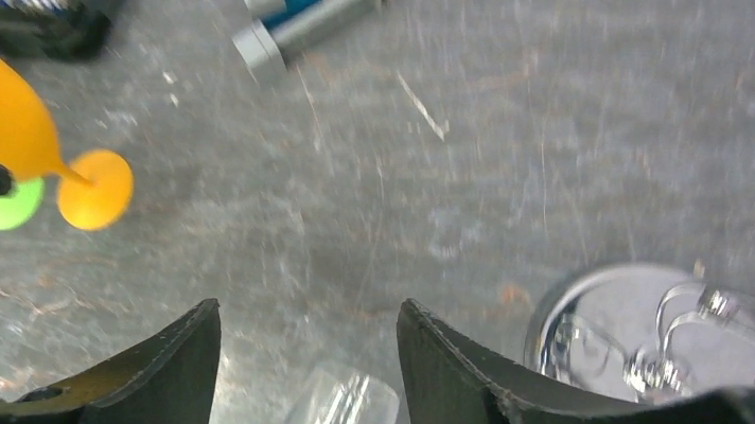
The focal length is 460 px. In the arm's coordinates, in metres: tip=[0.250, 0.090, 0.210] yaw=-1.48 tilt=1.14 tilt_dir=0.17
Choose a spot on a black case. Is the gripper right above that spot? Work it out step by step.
Black case: at (23, 32)
Going straight down, the gripper lands at: (357, 344)
Offset right in the image ≈ -0.285 m
Offset up in the image ≈ 0.270 m
Image right, in the arm's axes = (cos(yaw), sin(yaw)) = (cos(-1.48), sin(-1.48)) = (0.091, -0.996)
Image up, in the arm's axes = (-sin(yaw), cos(yaw)) = (0.996, 0.091)
Move = offset right × image right + offset up × image up = -0.285 × (0.091, -0.996) + 0.270 × (0.996, 0.091) = (0.243, 0.308) m
Goal = tip + move = (0.250, 0.090) + (0.243, 0.308) = (0.493, 0.398) m
Distance to move = √(0.243² + 0.308²) = 0.392 m
Lined up (within 0.02 m)? 0.392 ≥ 0.02, so no
